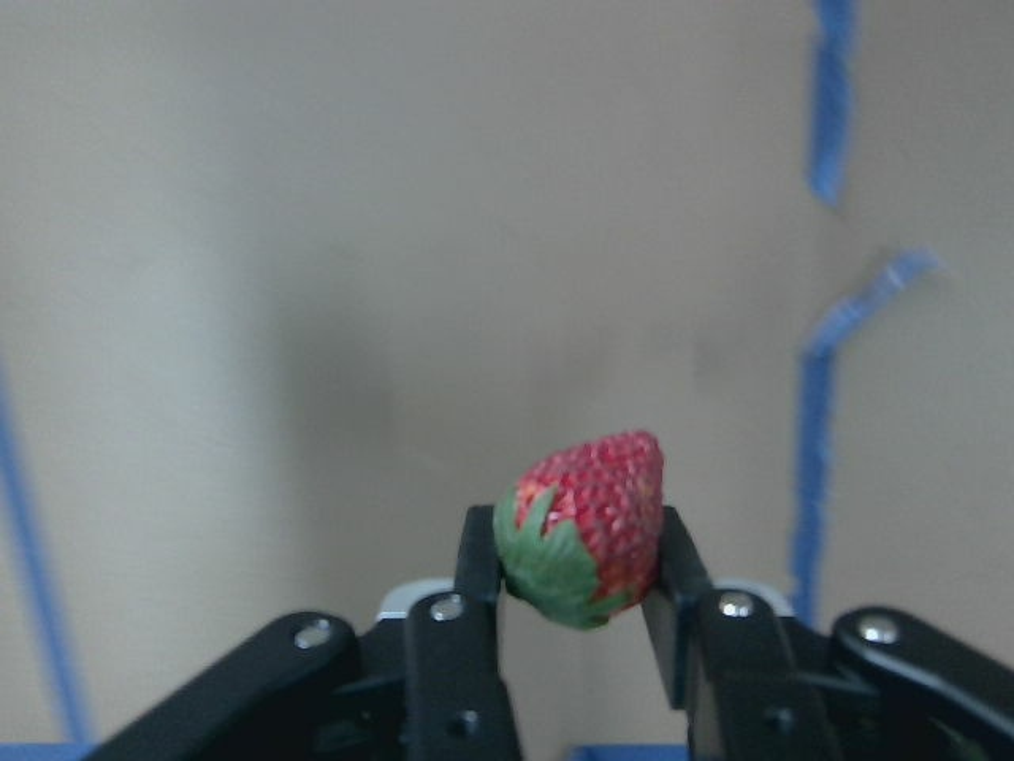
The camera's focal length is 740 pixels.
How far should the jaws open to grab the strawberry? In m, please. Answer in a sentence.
My estimate is 0.031 meters.
